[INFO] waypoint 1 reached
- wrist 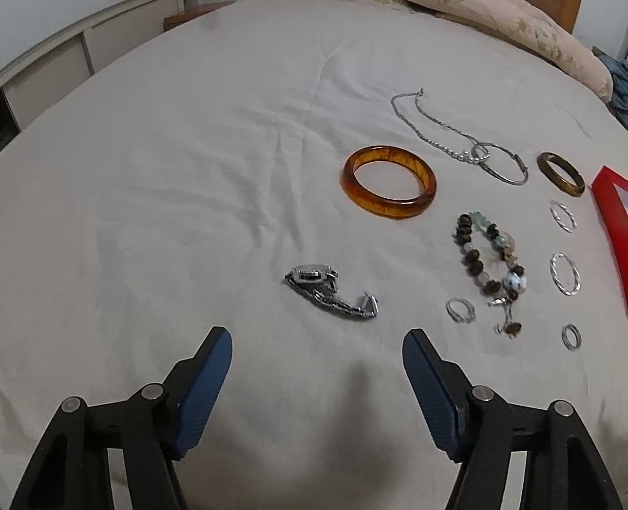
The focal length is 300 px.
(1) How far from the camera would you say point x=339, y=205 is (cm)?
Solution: About 21.6 cm
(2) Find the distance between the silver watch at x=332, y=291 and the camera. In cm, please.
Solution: About 17.5 cm
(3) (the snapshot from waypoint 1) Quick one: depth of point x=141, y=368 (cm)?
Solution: About 14.2 cm
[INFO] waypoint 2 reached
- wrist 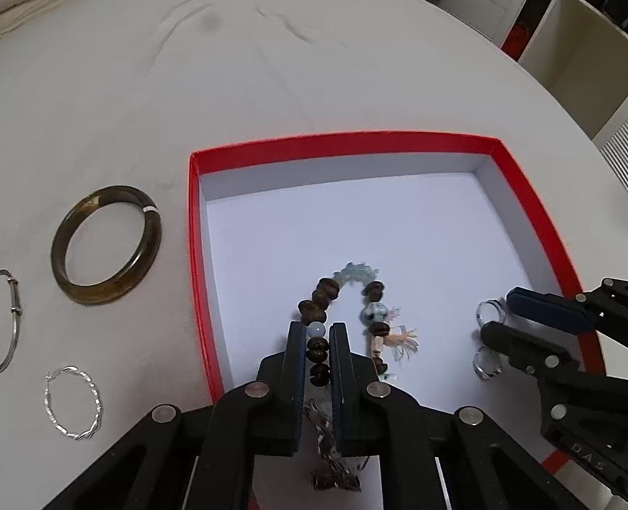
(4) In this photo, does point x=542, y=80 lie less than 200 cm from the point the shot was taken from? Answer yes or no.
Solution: Yes
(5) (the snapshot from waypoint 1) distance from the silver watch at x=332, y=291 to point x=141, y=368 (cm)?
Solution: About 12.2 cm
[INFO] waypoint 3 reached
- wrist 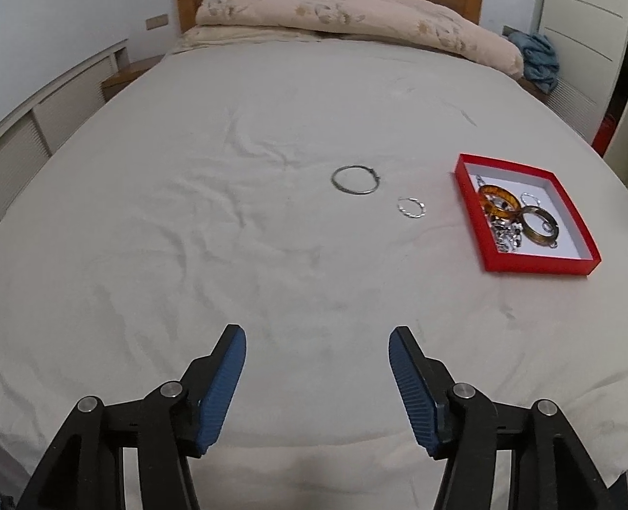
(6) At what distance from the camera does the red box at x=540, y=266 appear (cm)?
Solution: About 30.4 cm
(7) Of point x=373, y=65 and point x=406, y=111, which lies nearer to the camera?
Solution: Point x=406, y=111
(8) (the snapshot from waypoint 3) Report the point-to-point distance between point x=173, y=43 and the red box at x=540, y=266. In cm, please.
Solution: About 218.7 cm
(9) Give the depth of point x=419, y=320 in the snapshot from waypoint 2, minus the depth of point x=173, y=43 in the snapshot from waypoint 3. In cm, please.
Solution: -130.2 cm
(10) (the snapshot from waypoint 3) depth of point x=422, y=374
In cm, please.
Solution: About 8.4 cm
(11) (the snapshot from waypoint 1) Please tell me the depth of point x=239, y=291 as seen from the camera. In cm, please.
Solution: About 17.4 cm
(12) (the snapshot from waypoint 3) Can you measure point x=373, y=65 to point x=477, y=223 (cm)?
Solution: About 76.8 cm
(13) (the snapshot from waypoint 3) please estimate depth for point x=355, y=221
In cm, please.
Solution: About 37.0 cm
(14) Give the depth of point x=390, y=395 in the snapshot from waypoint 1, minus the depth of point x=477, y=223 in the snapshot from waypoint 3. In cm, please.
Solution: -20.7 cm
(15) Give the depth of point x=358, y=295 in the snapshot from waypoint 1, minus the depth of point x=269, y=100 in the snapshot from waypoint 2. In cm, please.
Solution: -4.2 cm
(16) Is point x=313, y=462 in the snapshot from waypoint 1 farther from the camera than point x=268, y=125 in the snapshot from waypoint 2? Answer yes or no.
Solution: No
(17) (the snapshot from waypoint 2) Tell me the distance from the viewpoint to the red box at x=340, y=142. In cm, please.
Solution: About 15.4 cm
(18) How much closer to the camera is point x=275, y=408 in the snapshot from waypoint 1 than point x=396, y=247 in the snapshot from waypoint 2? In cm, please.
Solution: 2.8 cm
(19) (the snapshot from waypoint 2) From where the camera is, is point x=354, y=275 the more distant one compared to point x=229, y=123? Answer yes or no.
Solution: No
